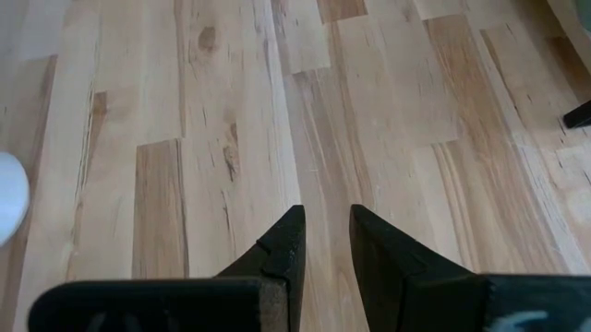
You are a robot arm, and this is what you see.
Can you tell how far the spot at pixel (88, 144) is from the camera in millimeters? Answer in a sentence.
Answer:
The estimated depth of the spot at pixel (88, 144) from the camera is 260 mm.
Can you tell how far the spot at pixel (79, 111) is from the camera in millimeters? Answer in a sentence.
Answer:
The depth of the spot at pixel (79, 111) is 273 mm.
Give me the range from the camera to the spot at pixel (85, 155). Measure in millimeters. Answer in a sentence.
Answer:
The spot at pixel (85, 155) appears at a camera distance of 257 mm.
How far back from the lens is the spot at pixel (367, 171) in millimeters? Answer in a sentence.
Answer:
The distance from the camera to the spot at pixel (367, 171) is 227 mm.
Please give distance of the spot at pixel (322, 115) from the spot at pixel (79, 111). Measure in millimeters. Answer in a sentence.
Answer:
The spot at pixel (322, 115) and the spot at pixel (79, 111) are 223 mm apart.
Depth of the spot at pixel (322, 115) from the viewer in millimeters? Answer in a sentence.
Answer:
The spot at pixel (322, 115) lies at roughly 246 mm from the camera.
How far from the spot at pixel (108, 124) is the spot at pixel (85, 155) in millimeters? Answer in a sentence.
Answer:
The straight-line distance between the spot at pixel (85, 155) and the spot at pixel (108, 124) is 32 mm.
